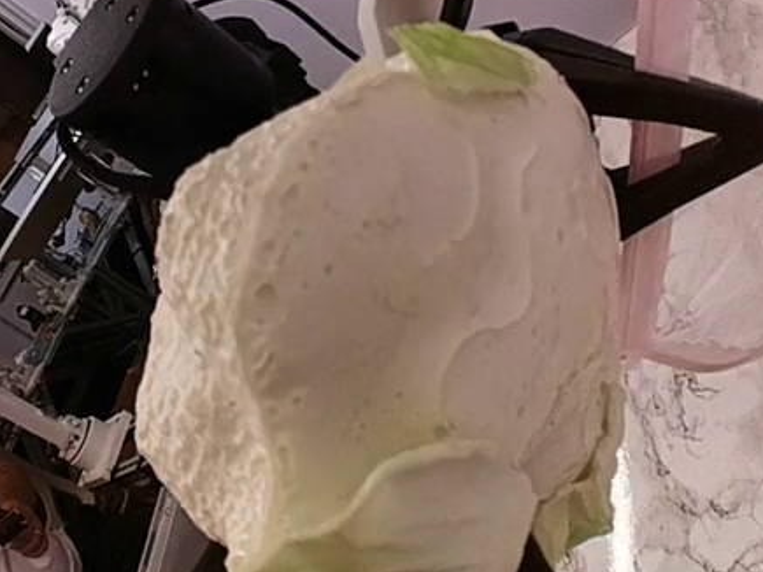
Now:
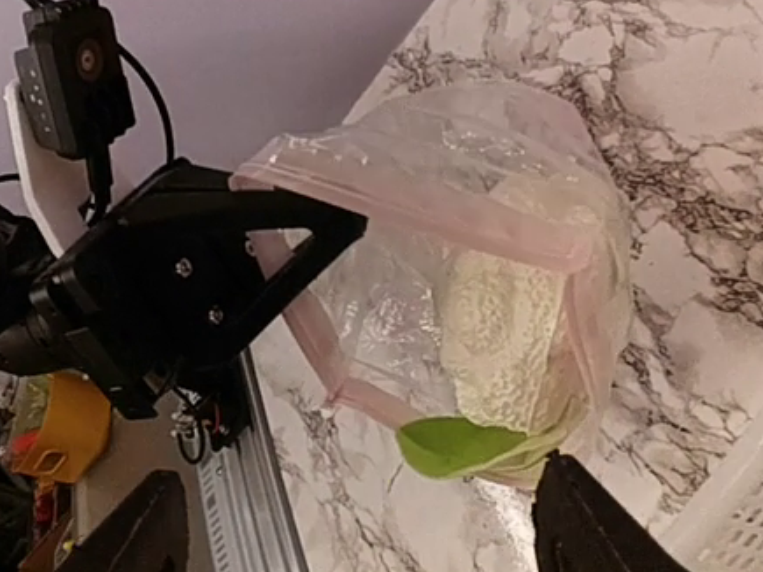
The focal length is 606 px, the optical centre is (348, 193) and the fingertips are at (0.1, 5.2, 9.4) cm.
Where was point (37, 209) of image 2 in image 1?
[375, 32]
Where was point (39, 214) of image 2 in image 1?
[376, 38]
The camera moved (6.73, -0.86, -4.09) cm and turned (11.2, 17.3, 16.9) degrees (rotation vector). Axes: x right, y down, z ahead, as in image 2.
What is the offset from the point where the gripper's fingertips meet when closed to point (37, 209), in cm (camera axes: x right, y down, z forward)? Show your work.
Match in image 1: (375, 32)
Lens distortion: too large to triangulate
Estimated depth ~ 20.0 cm
Right of the camera ~ -11.3 cm
Down from the camera ~ 0.6 cm
From the fingertips = (right, down, depth) - fingertips = (-11.3, 0.6, 20.0) - (0.1, 5.2, 9.4) = (-11.4, -4.6, 10.6) cm
If I closed now, would that point be between the fingertips? no
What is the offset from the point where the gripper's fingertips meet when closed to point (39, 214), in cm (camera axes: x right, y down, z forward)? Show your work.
Match in image 1: (376, 38)
Lens distortion: too large to triangulate
Estimated depth ~ 20.2 cm
Right of the camera ~ -11.3 cm
Down from the camera ~ 0.8 cm
From the fingertips = (right, down, depth) - fingertips = (-11.3, 0.8, 20.2) - (0.1, 5.2, 9.4) = (-11.4, -4.4, 10.8) cm
If I closed now, would that point be between the fingertips? no
